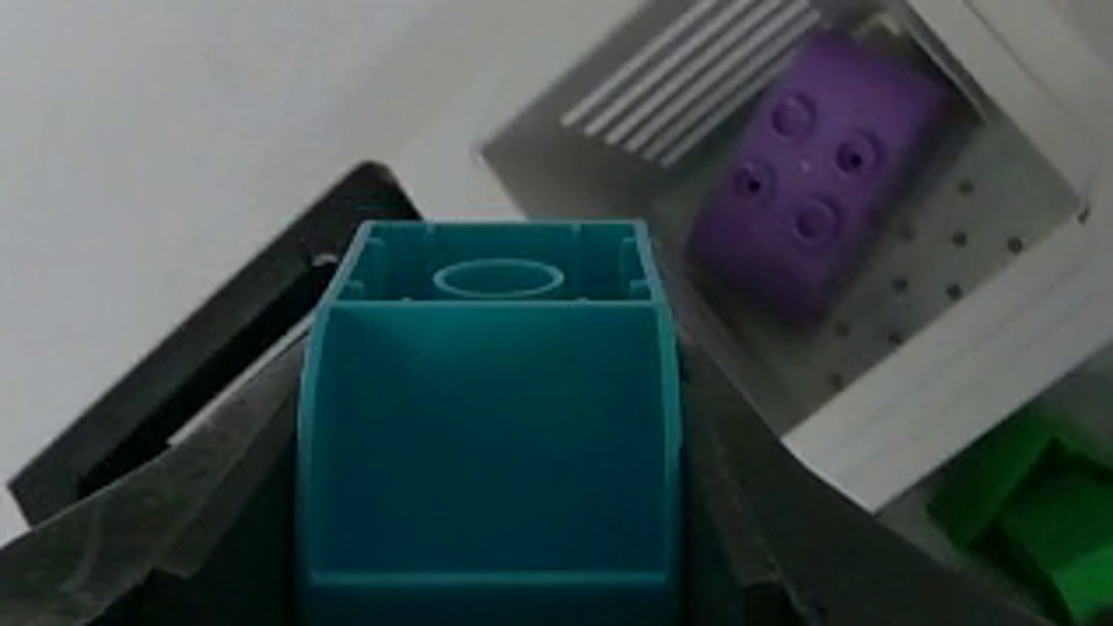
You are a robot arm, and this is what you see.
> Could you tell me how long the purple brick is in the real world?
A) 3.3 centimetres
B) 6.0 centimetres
B
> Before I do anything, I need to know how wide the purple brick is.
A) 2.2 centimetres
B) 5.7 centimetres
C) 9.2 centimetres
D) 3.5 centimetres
D
